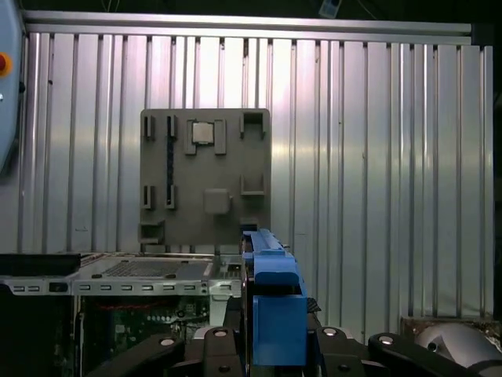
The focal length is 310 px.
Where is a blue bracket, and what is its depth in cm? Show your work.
Location: (279, 314)
Edge pixels: (253, 300), (306, 295)
Apparent span = sqrt((306 - 253)^2 + (300 - 295)^2) = 53 px
Physical span ≈ 2.0 cm
Depth = focal length * physical span / apparent span = 310 * 2.0 / 53 = 11.7 cm
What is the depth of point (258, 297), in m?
0.12
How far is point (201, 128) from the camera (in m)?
0.49
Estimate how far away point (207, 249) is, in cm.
49.9
